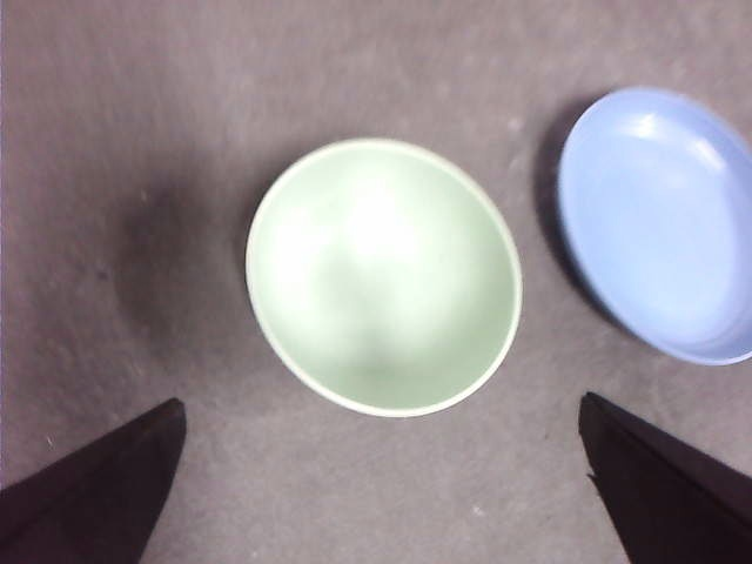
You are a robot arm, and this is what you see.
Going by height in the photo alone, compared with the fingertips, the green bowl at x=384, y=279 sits higher.
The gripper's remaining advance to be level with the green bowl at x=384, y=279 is 186 mm.
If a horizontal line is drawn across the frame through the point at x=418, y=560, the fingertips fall above it.
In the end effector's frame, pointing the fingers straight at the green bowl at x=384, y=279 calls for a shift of 1 mm to the left and 35 mm down.
